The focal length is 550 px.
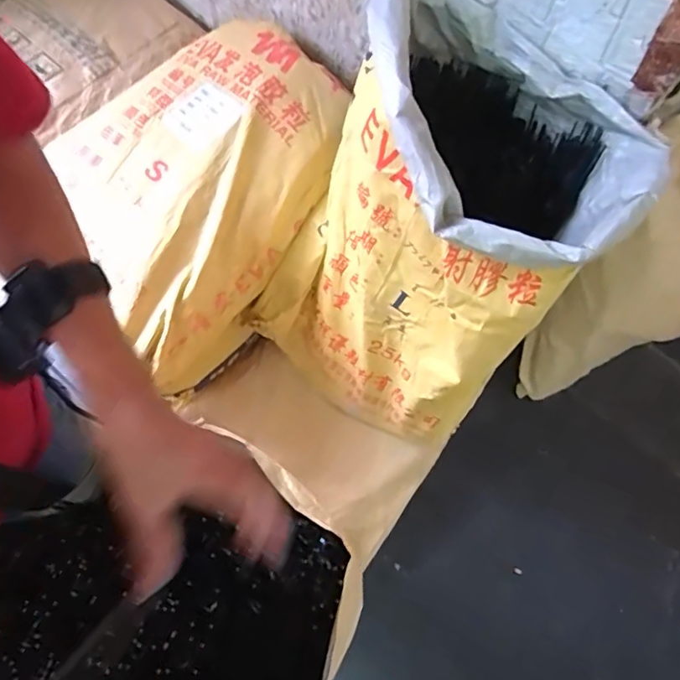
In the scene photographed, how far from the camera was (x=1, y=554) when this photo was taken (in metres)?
0.492

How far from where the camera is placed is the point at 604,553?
3.658ft

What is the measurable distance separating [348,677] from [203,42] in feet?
3.869

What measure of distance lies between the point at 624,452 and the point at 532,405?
0.205 m

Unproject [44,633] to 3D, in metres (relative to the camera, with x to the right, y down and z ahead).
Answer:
(-0.264, 0.261, 0.493)

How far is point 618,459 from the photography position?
3.801ft

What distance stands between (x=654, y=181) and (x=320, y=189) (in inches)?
18.41

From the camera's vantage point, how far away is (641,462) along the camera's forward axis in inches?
45.33

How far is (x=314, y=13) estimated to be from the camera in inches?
34.28

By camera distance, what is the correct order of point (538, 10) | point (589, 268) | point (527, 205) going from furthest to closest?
point (589, 268) > point (527, 205) > point (538, 10)

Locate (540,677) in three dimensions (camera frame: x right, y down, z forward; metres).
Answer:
(0.376, 0.631, 1.032)

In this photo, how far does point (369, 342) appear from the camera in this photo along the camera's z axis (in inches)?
34.09

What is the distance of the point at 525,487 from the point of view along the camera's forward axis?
115.4 centimetres

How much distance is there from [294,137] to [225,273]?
0.771 ft

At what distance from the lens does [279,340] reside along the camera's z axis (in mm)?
951

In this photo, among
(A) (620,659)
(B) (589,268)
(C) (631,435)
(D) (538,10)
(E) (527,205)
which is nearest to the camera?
(D) (538,10)

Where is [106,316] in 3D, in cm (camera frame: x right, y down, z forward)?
(-15.2, -1.5, 35.9)

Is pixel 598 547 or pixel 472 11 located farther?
pixel 598 547

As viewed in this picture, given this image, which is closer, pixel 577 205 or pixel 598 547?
pixel 577 205

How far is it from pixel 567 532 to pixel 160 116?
42.66 inches

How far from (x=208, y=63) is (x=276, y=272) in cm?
34.8

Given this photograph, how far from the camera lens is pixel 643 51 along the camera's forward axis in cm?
57.6
